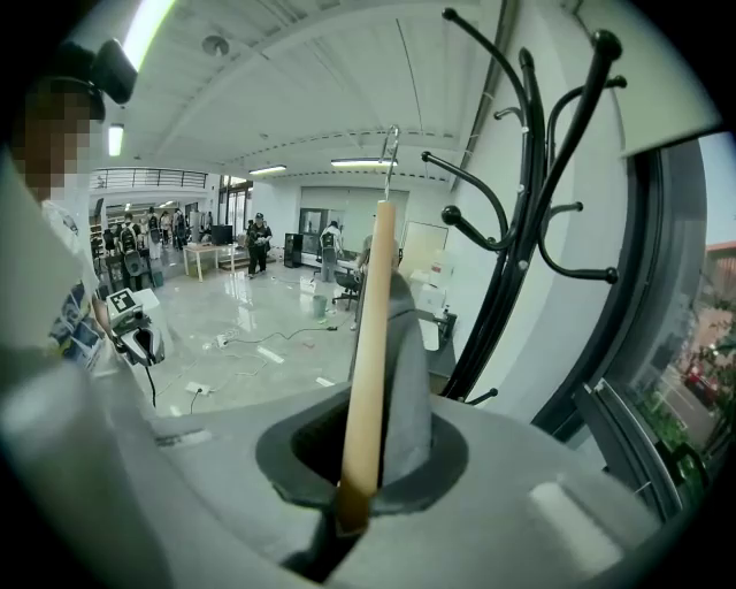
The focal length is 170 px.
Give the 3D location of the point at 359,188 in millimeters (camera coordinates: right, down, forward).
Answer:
(-255, -2798, 4222)

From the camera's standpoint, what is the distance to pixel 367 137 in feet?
7.052

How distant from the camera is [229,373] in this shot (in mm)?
1280

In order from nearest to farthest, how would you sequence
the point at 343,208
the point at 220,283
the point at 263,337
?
the point at 263,337 → the point at 220,283 → the point at 343,208

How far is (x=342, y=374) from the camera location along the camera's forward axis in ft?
5.267

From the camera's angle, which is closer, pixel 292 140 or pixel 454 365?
pixel 454 365

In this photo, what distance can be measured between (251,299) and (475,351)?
10.748 feet

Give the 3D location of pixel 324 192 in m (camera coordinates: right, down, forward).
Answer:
(-1.263, -2.873, 4.500)

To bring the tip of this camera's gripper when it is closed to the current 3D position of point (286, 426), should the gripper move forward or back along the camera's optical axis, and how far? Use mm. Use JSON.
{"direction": "back", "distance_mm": 56}

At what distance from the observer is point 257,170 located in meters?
3.120

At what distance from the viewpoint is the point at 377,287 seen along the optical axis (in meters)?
0.094

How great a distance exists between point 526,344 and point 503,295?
0.287 metres

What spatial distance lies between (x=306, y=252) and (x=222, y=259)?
2.519m

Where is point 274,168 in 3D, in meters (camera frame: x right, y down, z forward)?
(-2.048, -2.692, 3.012)

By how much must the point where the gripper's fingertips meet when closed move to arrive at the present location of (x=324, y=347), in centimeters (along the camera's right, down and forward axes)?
(-50.4, 58.8, 182.3)

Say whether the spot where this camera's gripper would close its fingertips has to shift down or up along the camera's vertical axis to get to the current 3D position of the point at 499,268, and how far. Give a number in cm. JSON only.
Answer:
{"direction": "up", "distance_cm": 8.7}

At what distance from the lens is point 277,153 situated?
2742mm

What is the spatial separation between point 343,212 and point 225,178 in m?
4.575

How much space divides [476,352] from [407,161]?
3.883m

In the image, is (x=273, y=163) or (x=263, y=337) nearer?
(x=263, y=337)

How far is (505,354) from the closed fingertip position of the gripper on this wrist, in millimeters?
554

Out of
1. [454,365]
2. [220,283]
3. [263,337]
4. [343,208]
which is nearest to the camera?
[454,365]

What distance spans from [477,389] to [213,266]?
5787 millimetres

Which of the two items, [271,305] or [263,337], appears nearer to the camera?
[263,337]

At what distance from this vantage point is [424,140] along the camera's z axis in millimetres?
1967

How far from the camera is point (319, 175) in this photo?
433.4 centimetres

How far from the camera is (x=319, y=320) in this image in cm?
248.1
